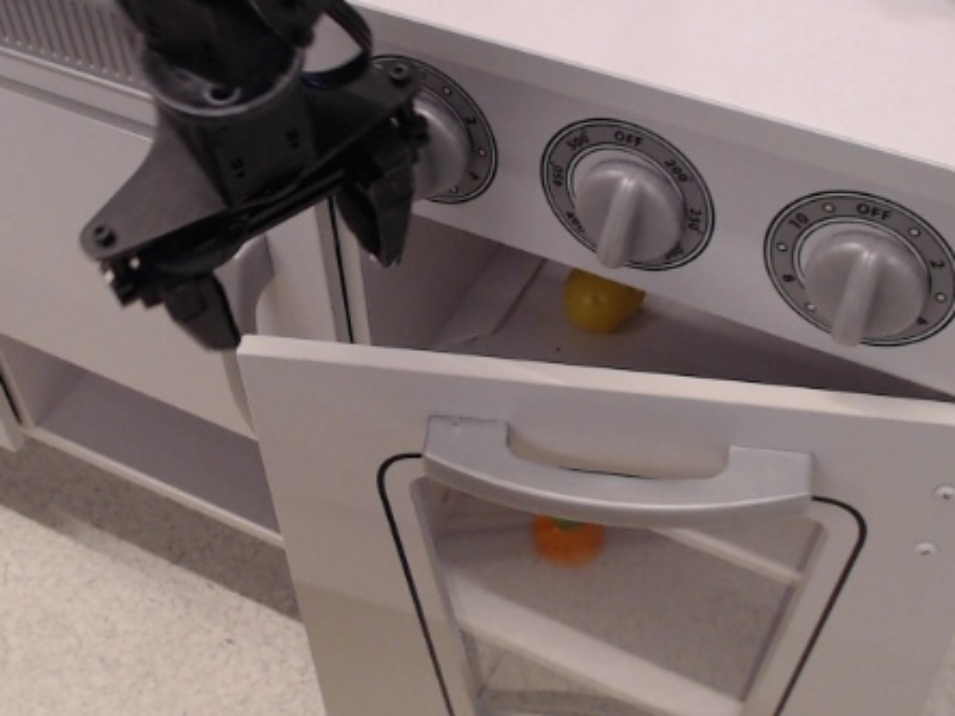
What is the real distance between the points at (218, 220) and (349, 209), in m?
0.058
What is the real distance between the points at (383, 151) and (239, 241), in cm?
4.8
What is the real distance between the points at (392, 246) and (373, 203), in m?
0.027
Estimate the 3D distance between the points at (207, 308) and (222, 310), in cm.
0.6
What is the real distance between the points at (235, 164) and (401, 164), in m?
0.055
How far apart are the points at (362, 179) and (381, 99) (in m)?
0.025
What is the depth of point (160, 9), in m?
0.292
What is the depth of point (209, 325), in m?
0.378
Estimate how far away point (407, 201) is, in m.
0.387
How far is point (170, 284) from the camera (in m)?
0.353
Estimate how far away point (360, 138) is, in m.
0.370
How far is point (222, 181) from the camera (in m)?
0.337
